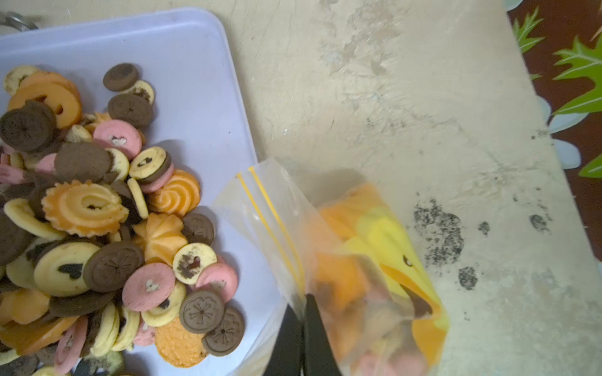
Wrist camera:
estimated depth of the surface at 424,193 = 20 cm
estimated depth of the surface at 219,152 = 19 cm
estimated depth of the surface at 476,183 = 21 cm
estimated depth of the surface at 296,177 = 20 cm
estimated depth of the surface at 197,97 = 20 cm
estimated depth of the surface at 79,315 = 12 cm
